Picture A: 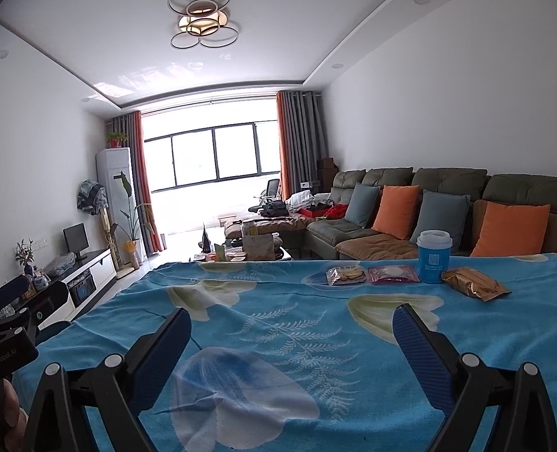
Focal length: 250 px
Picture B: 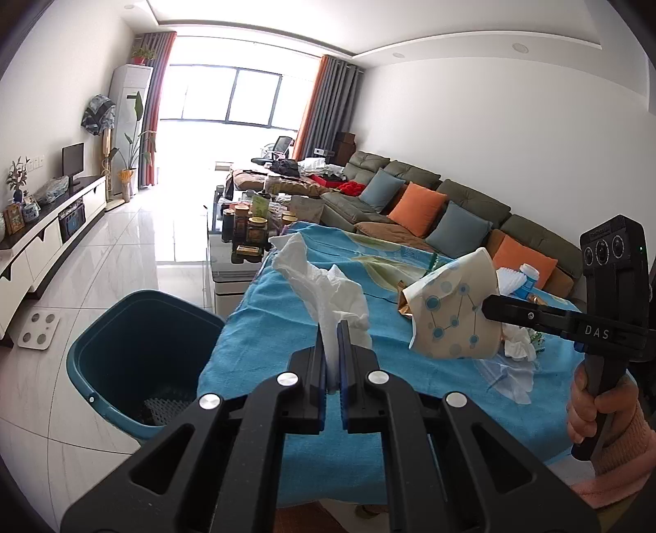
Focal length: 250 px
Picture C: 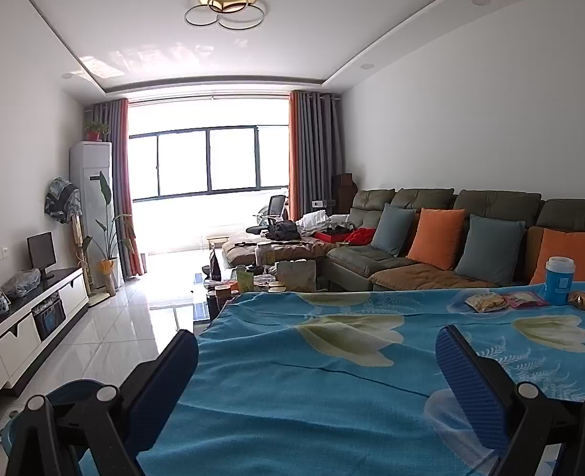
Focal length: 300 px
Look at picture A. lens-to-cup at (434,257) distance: 31 centimetres
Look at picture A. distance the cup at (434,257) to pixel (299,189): 343 centimetres
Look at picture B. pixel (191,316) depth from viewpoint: 30 centimetres
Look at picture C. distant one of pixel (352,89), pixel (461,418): pixel (352,89)
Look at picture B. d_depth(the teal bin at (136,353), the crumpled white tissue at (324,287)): 12 centimetres
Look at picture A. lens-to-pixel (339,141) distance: 329 centimetres
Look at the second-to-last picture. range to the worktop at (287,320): 26 centimetres
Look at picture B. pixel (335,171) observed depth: 286 centimetres
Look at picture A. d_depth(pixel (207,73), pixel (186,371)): 245 centimetres
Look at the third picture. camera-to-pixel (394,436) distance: 16 centimetres
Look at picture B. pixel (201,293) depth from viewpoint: 128 centimetres
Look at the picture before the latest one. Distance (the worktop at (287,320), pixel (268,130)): 474 centimetres
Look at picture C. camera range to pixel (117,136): 293 centimetres
